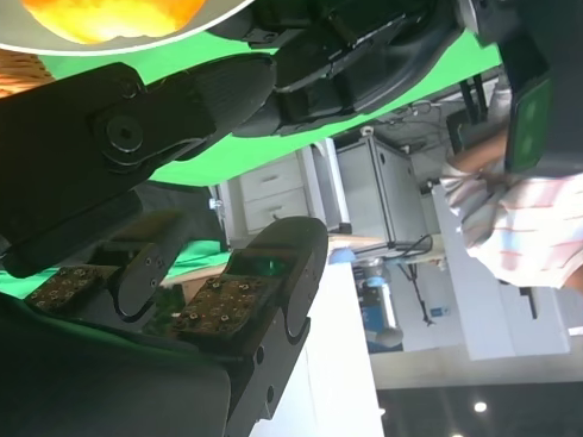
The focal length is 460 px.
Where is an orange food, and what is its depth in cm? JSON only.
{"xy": [91, 6], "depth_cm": 19.1}
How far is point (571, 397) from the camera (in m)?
4.387
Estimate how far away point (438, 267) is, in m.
4.132
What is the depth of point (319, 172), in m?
2.180
